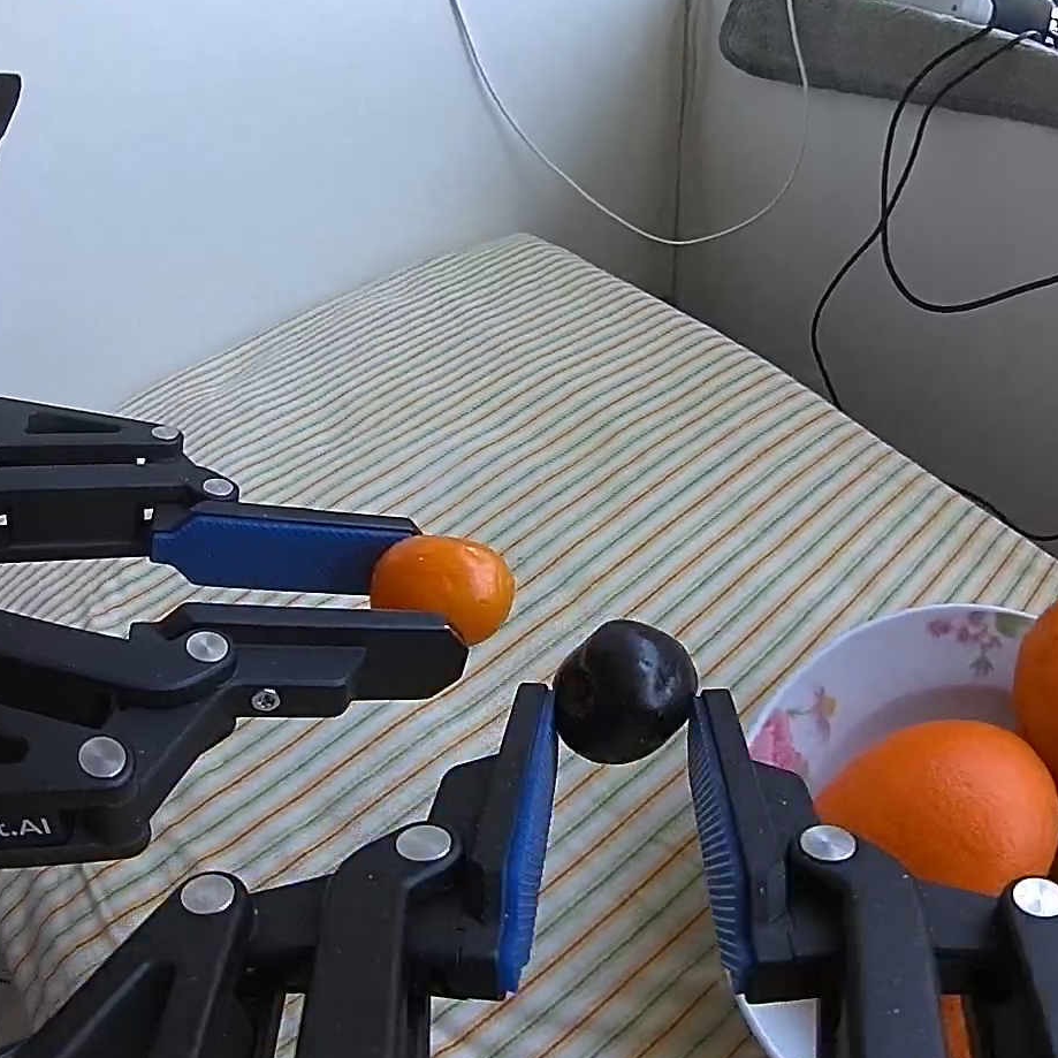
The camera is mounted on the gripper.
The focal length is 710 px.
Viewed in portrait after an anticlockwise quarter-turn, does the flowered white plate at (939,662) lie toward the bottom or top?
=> top
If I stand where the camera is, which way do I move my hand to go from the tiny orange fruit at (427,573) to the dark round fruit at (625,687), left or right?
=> right
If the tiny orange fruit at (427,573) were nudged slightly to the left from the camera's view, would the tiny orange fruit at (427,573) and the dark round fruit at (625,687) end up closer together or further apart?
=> further apart
